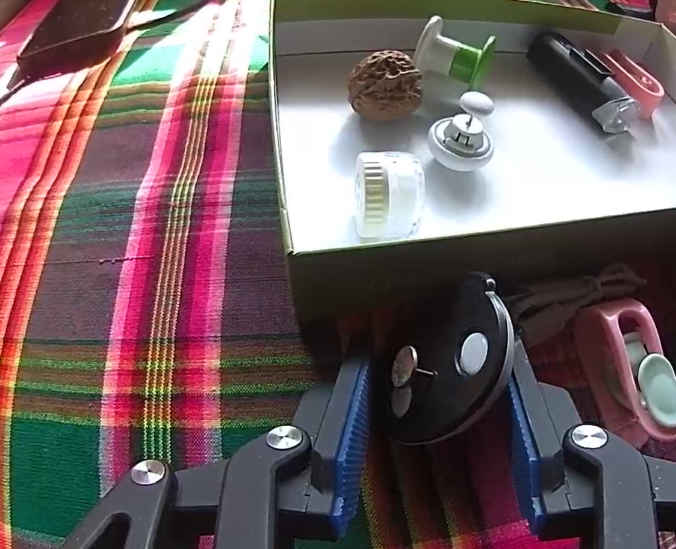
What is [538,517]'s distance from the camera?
0.064 meters

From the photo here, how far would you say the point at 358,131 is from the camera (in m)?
0.182

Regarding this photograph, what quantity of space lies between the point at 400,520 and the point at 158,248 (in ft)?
0.378

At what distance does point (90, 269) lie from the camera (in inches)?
5.83

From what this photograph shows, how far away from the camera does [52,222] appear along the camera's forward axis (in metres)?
0.158

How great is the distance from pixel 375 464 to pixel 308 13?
0.190 meters

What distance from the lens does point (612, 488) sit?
60 mm

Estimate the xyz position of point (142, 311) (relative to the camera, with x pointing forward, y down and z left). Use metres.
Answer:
(0.140, 0.013, 0.064)

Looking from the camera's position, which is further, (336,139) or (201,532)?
(336,139)

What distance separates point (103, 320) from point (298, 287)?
0.071 metres

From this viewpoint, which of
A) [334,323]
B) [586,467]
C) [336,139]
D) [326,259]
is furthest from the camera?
[336,139]

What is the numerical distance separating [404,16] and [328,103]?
2.49 inches

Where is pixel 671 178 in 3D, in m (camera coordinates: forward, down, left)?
(0.177, -0.045, -0.161)

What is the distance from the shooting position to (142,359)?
132mm

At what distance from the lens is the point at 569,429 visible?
7.6cm

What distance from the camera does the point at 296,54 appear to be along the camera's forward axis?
0.690ft

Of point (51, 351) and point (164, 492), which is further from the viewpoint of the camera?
point (51, 351)

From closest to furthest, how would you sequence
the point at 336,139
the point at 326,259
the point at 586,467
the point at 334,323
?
the point at 586,467, the point at 326,259, the point at 334,323, the point at 336,139

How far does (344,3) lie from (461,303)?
158 millimetres

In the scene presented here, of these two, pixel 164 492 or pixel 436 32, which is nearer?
pixel 164 492

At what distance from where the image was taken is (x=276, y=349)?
13.5cm

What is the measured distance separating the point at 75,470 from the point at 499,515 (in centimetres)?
12.1

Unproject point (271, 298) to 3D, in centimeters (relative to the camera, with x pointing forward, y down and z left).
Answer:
(14.4, 0.8, 2.1)
